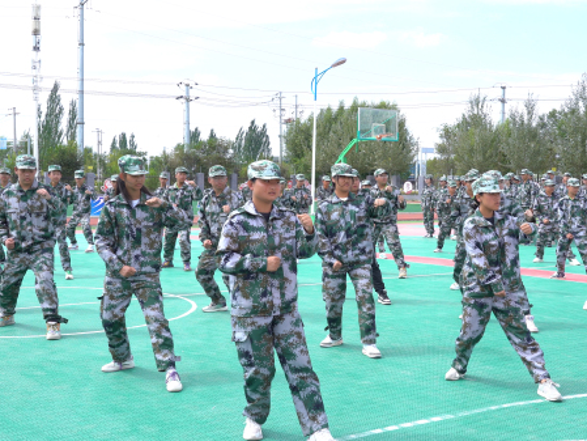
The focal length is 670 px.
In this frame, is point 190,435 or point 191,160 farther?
point 191,160

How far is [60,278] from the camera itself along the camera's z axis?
1369cm

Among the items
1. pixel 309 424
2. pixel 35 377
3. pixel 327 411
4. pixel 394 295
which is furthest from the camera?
pixel 394 295

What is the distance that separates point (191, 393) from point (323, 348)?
81.4 inches

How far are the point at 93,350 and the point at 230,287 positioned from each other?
3.39m

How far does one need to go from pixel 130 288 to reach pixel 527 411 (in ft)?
11.9

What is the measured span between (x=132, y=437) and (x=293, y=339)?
1378 mm

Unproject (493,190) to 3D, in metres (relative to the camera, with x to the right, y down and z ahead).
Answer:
(1.74, -0.26, 5.77)

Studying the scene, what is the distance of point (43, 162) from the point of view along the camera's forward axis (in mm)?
47014

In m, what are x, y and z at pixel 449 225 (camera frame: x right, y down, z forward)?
(4.70, 0.16, 20.05)

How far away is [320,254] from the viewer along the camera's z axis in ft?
21.3

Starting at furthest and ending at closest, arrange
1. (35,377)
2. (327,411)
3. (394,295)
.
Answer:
(394,295), (35,377), (327,411)

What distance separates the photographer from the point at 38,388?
5997 millimetres

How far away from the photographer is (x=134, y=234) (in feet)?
20.1

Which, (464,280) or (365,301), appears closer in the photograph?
(464,280)

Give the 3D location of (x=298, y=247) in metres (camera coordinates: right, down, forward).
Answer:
(0.04, 0.19, 4.63)

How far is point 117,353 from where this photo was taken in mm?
6493

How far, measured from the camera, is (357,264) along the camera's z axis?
23.9 ft

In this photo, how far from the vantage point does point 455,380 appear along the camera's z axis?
621 cm

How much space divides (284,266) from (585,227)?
10405 mm

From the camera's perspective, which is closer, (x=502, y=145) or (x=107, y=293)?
(x=107, y=293)

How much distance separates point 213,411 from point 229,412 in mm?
133

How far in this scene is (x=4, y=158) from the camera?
63391mm
